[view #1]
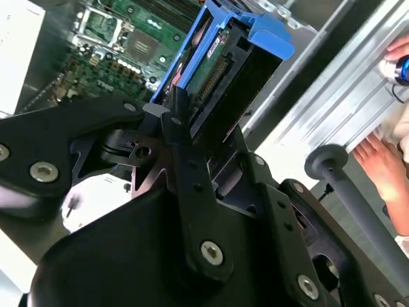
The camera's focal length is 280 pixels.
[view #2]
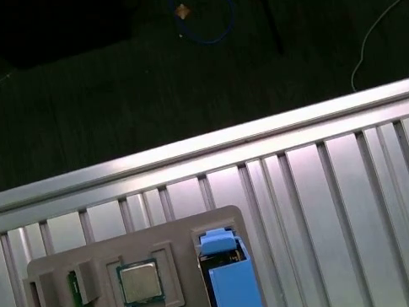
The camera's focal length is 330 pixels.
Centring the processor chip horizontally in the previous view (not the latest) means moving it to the right.
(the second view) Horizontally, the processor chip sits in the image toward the left.
